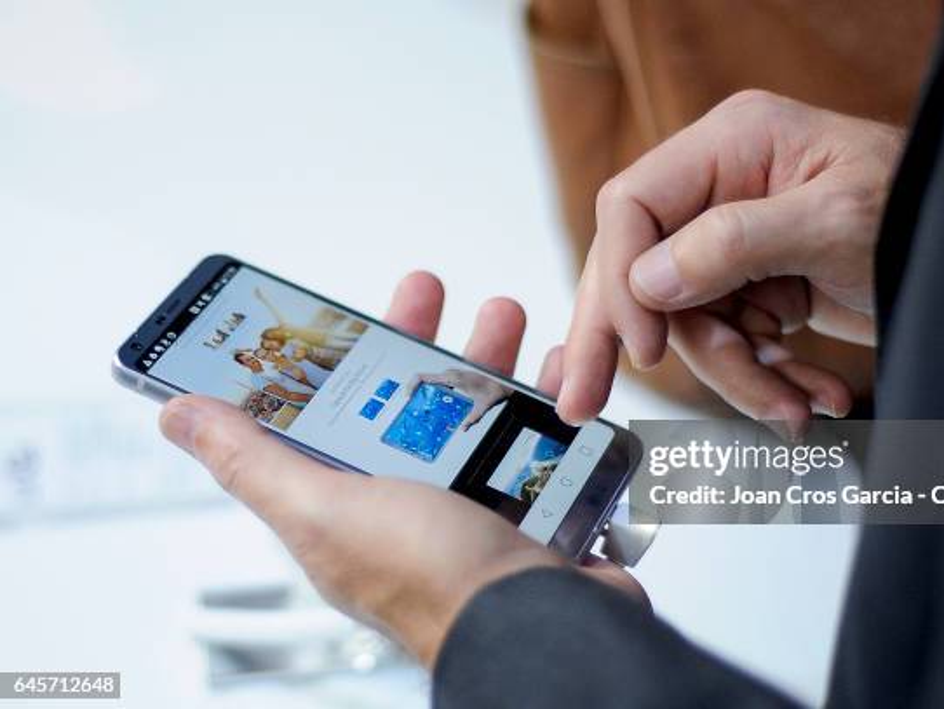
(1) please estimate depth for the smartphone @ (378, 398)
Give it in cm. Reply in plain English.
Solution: The distance from the camera to the smartphone @ (378, 398) is 47.5 cm.
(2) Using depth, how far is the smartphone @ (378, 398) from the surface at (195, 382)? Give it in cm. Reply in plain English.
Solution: Measured in 3D, the distance from the smartphone @ (378, 398) to the surface at (195, 382) is 4.8 cm.
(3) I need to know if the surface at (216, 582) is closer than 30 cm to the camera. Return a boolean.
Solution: False
